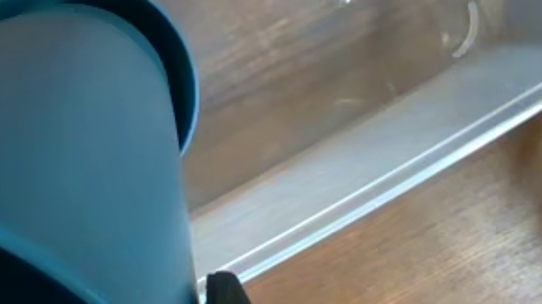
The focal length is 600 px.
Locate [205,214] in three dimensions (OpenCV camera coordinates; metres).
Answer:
(-0.045, 0.041, 0.404)

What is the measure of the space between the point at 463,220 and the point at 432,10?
14.7 cm

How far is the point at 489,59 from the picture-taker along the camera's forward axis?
41.1cm

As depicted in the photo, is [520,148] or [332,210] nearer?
[332,210]

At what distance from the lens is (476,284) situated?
447 mm

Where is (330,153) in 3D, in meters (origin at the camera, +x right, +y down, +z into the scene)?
(0.038, 0.001, 0.406)

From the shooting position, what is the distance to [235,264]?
32.2 centimetres

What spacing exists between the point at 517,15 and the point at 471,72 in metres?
0.04

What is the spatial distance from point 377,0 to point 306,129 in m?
0.10

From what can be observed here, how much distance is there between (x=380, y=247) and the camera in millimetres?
430

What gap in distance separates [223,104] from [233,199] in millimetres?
64

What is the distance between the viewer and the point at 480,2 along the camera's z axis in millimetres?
411

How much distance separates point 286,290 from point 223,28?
0.600 ft

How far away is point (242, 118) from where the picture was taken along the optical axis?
398 mm

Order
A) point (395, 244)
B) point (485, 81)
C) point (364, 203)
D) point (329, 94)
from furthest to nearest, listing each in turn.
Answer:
point (395, 244)
point (329, 94)
point (485, 81)
point (364, 203)

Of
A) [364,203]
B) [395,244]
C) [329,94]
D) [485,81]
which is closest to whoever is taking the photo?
[364,203]

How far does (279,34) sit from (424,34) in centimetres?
9.9

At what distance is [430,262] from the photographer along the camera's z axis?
439 mm

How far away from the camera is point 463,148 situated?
0.32 m

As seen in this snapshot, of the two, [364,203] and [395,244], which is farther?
[395,244]

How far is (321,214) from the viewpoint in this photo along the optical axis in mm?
325

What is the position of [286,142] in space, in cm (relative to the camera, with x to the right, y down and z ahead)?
(0.9, -0.7, 40.6)
